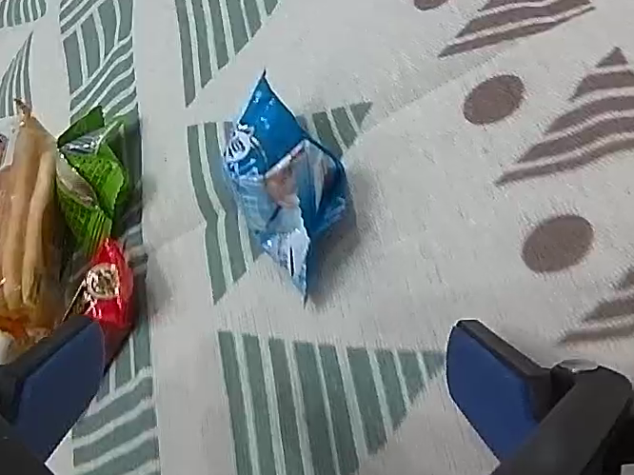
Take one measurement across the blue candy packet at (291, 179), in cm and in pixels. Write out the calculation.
True size ≈ 3.1 cm
Edge pixels: (246, 219), (327, 149)
Size in the image = √((327 - 246)² + (219 - 149)²) = 107 px
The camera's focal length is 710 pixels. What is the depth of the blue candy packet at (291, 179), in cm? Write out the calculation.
Depth = focal length × true size / size in the image = 710 × 3.1 / 107 = 20.6 cm
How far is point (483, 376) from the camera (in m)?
0.113
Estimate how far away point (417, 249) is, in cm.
18.6
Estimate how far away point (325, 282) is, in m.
0.201
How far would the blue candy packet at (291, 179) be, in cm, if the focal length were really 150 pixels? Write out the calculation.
Depth = focal length × true size / size in the image = 150 × 3.1 / 107 = 4.3 cm
